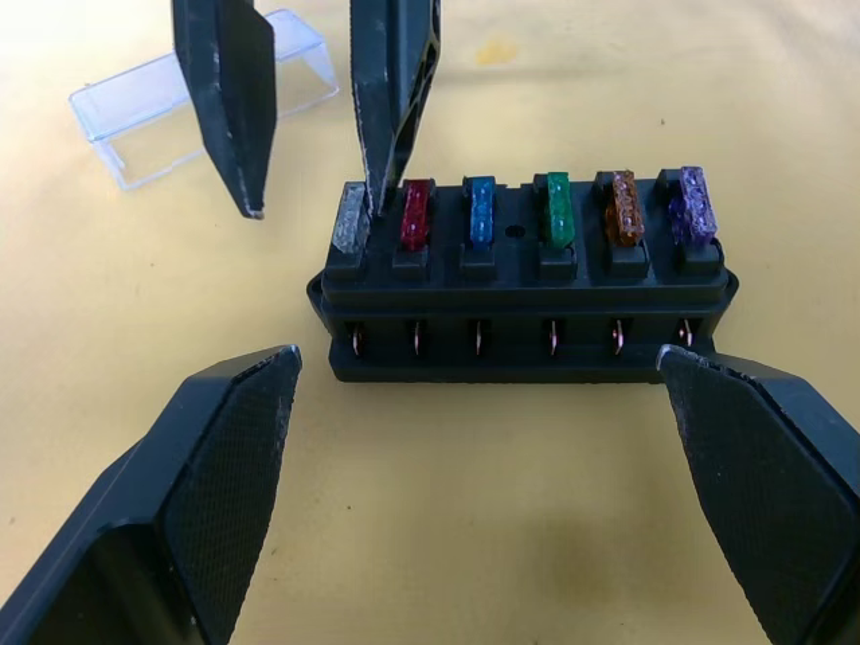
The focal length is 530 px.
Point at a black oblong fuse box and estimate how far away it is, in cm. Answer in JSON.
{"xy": [554, 278], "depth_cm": 12.3}
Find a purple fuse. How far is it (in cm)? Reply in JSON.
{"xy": [691, 214], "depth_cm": 11.9}
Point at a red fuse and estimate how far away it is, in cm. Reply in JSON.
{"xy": [419, 188], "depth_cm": 13.4}
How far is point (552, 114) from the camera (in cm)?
20.2
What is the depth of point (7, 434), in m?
0.143
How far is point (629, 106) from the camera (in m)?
0.200
